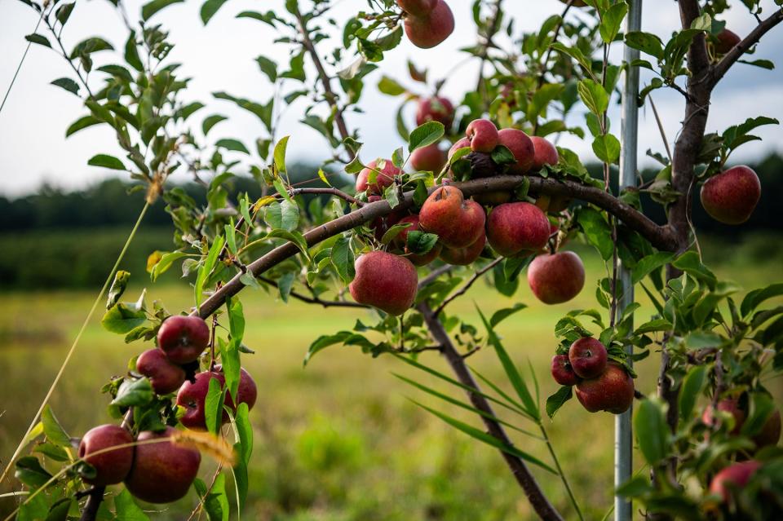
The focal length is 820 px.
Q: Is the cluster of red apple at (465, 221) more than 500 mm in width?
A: nope
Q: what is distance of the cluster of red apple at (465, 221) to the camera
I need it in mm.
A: Depth: 773 mm.
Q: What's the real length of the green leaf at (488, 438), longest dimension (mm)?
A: Maybe 174 mm.
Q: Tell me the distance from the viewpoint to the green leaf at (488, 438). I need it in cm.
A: Its depth is about 87.0 cm.
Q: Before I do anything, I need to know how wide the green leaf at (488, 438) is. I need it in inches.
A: I'd put it at 0.4 in.
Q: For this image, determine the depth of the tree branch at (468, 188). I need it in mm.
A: 812 mm.
